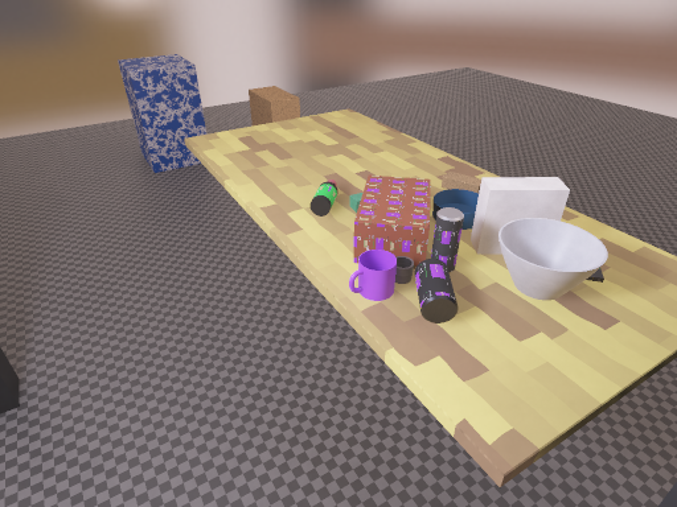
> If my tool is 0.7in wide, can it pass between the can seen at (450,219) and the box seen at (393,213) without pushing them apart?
nope
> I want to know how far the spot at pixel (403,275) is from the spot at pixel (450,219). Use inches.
5.6
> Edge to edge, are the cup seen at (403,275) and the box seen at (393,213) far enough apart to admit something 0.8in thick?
nope
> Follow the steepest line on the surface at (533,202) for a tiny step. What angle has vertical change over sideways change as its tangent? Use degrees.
90
